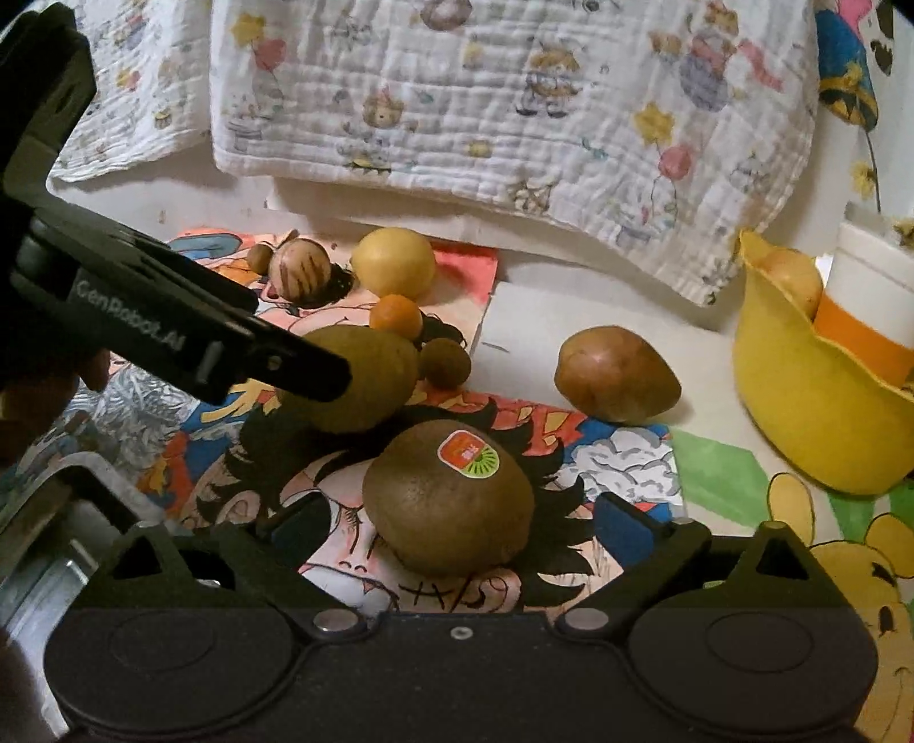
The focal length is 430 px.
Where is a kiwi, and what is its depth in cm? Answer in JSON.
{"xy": [452, 514], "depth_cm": 14.0}
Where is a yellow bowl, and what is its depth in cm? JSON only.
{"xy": [817, 400], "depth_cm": 17.1}
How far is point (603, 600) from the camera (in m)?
0.060
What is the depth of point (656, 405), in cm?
21.8
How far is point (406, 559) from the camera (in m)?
0.149
